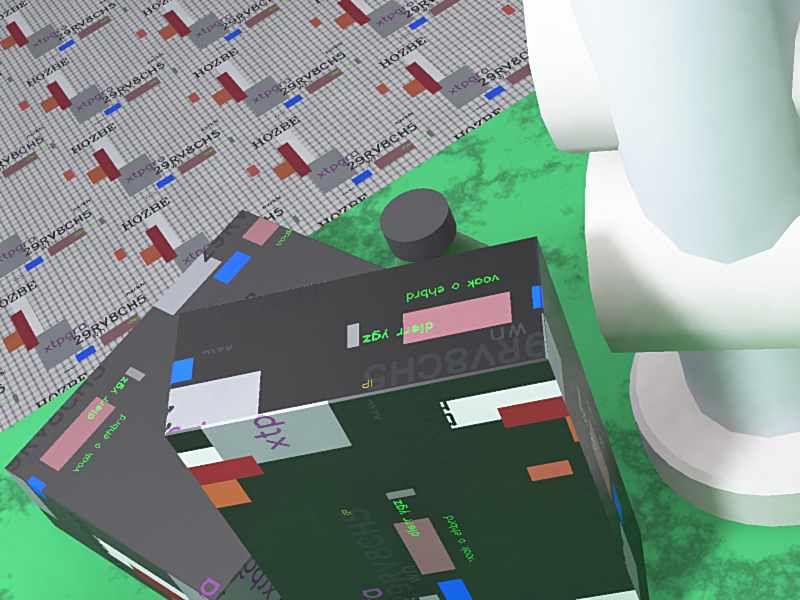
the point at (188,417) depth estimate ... 57cm
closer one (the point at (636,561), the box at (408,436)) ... The box at (408,436)
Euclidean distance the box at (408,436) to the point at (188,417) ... 8cm
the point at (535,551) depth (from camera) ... 63cm
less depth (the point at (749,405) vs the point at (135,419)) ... The point at (749,405)
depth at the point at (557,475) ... 59cm
